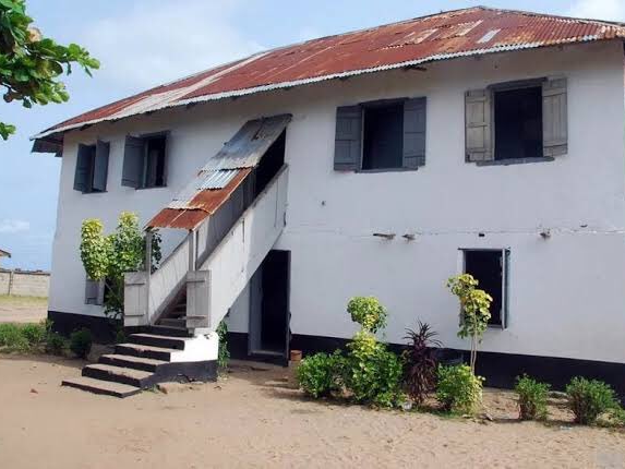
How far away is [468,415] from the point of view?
7.81 m

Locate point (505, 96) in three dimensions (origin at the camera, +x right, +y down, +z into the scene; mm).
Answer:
(3307, -2364, 9939)

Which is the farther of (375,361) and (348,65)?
(348,65)

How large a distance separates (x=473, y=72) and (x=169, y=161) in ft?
23.9

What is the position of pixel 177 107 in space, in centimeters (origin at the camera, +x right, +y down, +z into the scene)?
(-301, -283, 1316)

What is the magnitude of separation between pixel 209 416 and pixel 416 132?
5861 mm

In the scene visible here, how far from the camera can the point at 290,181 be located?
38.7 feet

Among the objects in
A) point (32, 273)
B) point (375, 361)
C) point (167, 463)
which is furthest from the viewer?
point (32, 273)

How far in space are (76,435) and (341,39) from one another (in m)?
12.2

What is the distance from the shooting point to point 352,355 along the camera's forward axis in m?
8.61

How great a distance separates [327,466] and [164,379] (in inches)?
170

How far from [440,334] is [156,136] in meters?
8.41

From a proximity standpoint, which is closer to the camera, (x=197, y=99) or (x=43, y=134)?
(x=197, y=99)

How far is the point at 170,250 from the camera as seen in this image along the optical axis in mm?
13374

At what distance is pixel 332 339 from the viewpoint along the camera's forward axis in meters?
10.8

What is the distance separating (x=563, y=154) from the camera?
8.97 meters

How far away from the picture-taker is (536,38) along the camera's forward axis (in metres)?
9.10

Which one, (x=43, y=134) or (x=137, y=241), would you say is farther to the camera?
(x=43, y=134)

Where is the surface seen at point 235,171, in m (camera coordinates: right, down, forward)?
(-1.46, -1.18, 11.11)

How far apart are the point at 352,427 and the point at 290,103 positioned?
23.0 ft

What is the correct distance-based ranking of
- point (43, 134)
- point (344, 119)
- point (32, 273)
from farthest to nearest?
point (32, 273) > point (43, 134) > point (344, 119)

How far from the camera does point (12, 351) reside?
1288cm

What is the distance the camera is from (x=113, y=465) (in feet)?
18.2
